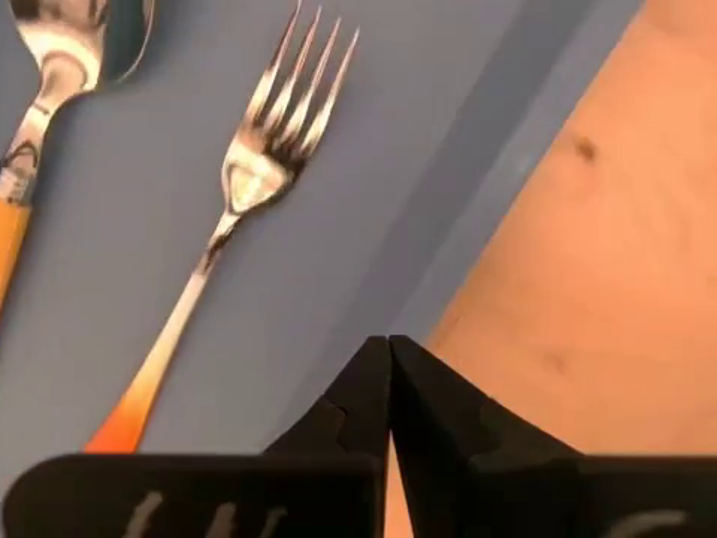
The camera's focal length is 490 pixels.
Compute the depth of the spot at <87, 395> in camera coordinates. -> 0.153 m.
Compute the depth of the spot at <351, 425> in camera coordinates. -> 0.065 m.
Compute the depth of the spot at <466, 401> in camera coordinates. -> 0.073 m.
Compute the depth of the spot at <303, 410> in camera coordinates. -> 0.148 m.
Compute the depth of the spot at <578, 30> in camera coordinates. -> 0.126 m.
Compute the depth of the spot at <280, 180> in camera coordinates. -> 0.133 m.
